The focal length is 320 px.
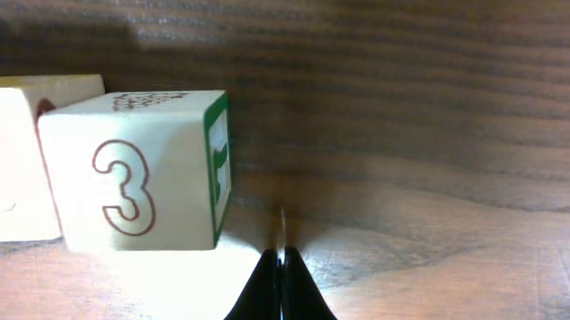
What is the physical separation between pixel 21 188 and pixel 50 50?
0.040 m

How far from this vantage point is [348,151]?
90 mm

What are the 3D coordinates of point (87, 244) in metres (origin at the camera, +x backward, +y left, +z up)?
(-0.063, 0.040, -0.017)

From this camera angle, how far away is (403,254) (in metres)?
0.102

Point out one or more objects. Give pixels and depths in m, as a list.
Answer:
- number block [134, 184]: 0.060 m

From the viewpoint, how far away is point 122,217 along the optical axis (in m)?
0.062

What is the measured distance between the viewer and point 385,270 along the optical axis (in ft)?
0.340

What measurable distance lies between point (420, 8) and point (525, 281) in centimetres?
9.4

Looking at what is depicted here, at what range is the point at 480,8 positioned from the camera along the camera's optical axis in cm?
7.9

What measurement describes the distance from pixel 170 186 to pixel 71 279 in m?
0.071

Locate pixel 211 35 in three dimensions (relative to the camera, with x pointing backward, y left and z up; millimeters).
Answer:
(-79, 18, 31)

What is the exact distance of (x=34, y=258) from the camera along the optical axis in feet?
0.323

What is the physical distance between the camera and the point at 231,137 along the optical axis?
0.088 metres

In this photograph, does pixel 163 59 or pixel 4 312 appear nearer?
pixel 163 59

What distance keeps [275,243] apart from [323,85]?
0.049m

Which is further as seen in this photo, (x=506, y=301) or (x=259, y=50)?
(x=506, y=301)

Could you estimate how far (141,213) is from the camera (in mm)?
62

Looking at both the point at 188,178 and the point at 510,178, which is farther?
the point at 510,178
